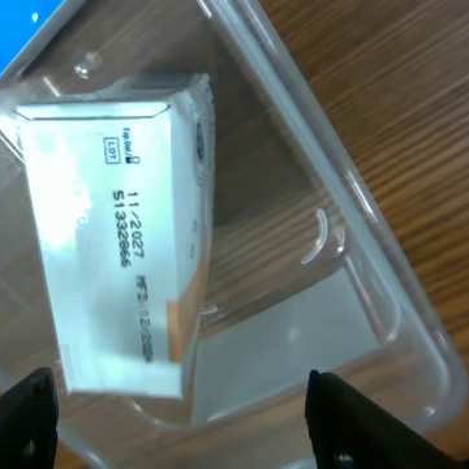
Prompt: how far is the container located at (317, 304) off the gripper centerline, left or right, in cm?
Response: Right by 6 cm

Prompt: From this vantage point, how far off is the container, in cm?
Response: Approximately 21 cm

